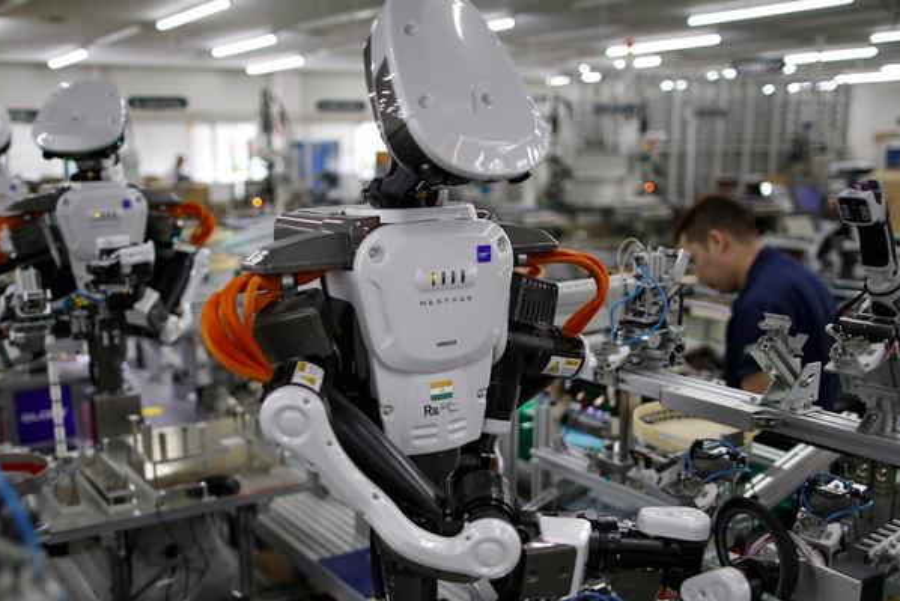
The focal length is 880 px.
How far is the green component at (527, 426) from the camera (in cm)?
402.0
